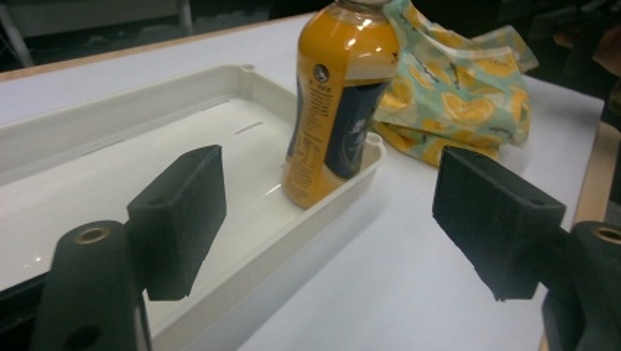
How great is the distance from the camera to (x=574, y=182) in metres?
0.328

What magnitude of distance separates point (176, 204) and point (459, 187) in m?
0.078

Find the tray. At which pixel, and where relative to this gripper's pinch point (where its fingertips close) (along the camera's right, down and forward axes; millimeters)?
(328, 205), offset (8, 25, 109)

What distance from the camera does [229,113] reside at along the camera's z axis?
337 mm

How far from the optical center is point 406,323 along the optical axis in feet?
0.643

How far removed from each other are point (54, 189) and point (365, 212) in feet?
0.777

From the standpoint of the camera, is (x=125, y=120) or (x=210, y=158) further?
(x=125, y=120)

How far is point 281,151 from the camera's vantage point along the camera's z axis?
11.81 inches

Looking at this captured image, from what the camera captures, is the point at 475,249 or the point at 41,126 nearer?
the point at 475,249

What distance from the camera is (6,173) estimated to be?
23.1 centimetres

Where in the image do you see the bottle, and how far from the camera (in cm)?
[340, 94], 18.1 cm

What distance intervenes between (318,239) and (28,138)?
228 millimetres

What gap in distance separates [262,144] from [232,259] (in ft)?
0.418

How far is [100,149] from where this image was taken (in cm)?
27.1

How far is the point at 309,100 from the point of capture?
194 millimetres

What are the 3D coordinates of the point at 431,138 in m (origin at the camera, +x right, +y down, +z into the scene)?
(0.117, -0.037, 0.308)

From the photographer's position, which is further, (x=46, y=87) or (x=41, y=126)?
(x=46, y=87)

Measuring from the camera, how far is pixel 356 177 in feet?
0.768

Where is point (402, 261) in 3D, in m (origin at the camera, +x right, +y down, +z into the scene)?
(0.066, 0.062, 0.231)
